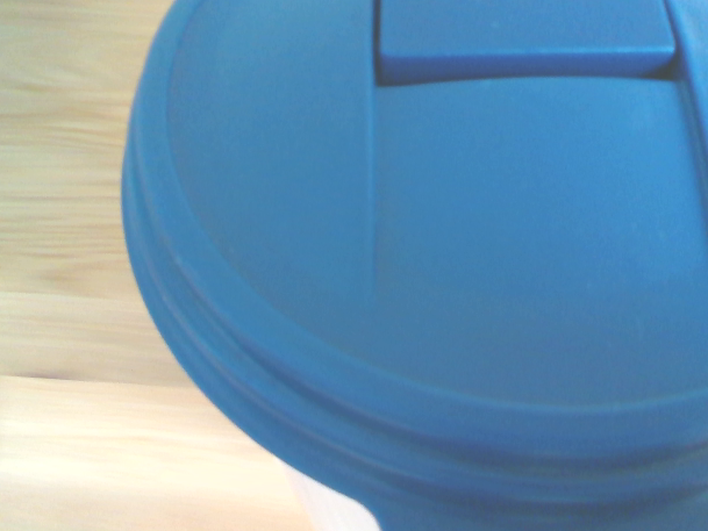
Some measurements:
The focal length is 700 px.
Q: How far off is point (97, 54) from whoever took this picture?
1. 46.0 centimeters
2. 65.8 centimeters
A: 1. 46.0 centimeters
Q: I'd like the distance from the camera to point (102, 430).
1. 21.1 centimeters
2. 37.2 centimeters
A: 2. 37.2 centimeters
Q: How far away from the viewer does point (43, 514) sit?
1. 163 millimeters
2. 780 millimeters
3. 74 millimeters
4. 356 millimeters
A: 4. 356 millimeters
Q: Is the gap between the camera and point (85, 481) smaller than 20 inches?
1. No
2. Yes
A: 2. Yes
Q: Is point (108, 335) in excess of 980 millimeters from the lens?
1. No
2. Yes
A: 1. No
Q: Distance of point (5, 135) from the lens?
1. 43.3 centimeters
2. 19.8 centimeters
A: 1. 43.3 centimeters
